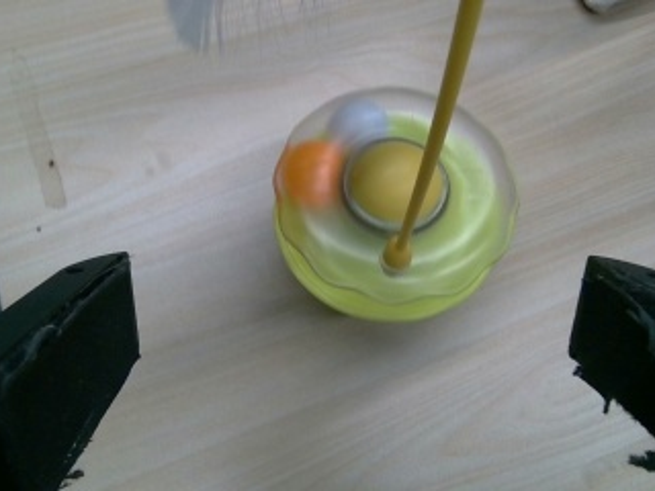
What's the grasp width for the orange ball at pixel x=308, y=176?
0.9 inches.

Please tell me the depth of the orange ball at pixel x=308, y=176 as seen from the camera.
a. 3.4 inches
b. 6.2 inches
b.

